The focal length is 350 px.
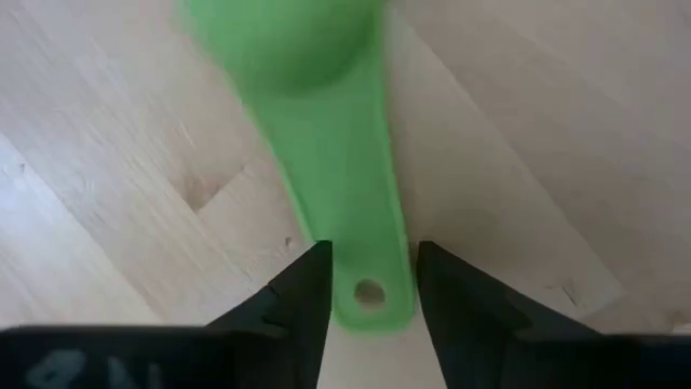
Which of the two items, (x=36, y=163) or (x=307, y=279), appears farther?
(x=36, y=163)

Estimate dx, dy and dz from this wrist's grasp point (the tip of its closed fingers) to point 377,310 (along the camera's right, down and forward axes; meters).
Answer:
(0.000, 0.018, 0.001)

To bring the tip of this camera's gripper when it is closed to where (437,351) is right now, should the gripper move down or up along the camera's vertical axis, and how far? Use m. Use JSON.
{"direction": "down", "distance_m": 0.021}

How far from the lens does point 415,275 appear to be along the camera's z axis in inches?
4.06

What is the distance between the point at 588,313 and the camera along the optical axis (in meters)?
0.094

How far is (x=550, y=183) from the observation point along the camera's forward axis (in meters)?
0.089

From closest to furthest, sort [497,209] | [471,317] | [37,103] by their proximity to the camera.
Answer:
[471,317] → [497,209] → [37,103]

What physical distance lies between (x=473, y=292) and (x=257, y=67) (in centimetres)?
8.1

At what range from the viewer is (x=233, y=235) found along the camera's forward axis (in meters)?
0.117

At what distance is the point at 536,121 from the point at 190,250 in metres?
0.115

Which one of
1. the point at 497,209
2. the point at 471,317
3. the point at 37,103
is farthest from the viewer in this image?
the point at 37,103

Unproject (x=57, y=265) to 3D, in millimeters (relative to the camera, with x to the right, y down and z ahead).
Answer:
(-118, 29, 142)

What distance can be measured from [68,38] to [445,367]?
15.3 cm

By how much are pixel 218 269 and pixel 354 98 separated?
0.076m

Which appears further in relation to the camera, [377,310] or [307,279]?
[377,310]

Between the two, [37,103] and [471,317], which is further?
[37,103]

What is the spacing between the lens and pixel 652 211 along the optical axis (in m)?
0.085

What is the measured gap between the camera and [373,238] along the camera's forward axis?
0.104m

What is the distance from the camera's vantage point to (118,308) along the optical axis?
0.456 feet

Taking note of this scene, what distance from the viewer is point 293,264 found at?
0.082 metres

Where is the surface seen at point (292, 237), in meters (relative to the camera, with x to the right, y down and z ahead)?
(-0.016, 0.014, 0.112)

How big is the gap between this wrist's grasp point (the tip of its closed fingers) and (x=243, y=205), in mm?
46

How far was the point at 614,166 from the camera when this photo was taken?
0.084 m

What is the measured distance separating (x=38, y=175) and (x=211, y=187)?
3.03 inches

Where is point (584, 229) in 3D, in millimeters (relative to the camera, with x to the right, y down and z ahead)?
(63, 9, 89)

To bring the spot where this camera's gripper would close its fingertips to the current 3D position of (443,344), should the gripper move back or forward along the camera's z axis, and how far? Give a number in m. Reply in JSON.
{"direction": "back", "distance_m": 0.027}

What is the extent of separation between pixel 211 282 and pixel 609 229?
123 millimetres
